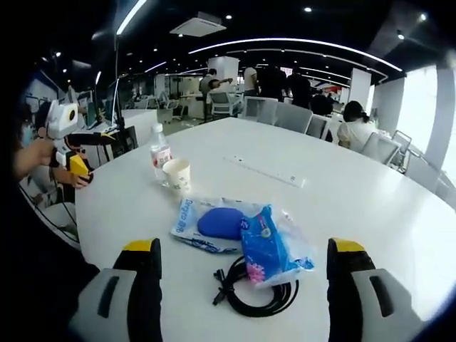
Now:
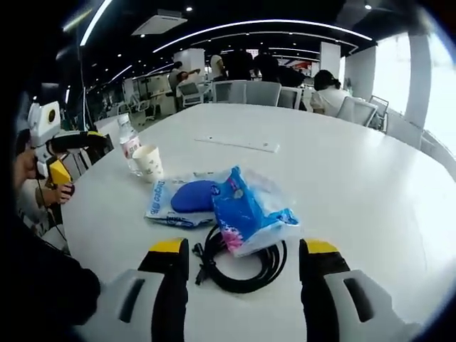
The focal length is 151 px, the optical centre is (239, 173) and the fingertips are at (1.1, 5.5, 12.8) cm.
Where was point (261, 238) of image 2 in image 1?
[281, 278]
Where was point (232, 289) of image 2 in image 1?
[245, 313]
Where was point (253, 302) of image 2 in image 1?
[260, 326]
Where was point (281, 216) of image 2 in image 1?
[300, 260]
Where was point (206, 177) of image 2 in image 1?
[234, 204]
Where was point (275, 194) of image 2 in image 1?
[300, 242]
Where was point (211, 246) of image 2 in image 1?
[233, 274]
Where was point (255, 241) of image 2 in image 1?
[275, 280]
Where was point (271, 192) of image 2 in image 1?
[298, 239]
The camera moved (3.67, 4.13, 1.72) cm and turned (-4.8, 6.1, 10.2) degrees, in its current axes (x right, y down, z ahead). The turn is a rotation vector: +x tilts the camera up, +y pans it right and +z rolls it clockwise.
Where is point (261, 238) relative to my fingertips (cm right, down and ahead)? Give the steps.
Match in image 1: (281, 278)
Lens distortion: too large to triangulate
Depth by eye ≈ 16.2 cm
Right of the camera ≈ 2.5 cm
Down from the camera ≈ 7.5 cm
From the fingertips = (right, down, depth) - fingertips = (2.5, 7.5, 16.2) - (1.1, 5.5, 12.8) = (1.4, 2.0, 3.4) cm
Would closing now pinch that exact spot? no
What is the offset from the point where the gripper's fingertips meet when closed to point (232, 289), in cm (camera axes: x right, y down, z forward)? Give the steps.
Match in image 1: (245, 313)
Lens distortion: too large to triangulate
Depth by eye ≈ 15.5 cm
Right of the camera ≈ -0.9 cm
Down from the camera ≈ 15.3 cm
From the fingertips = (right, down, depth) - fingertips = (-0.9, 15.3, 15.5) - (1.1, 5.5, 12.8) = (-2.0, 9.8, 2.7) cm
Would closing now pinch that exact spot? no
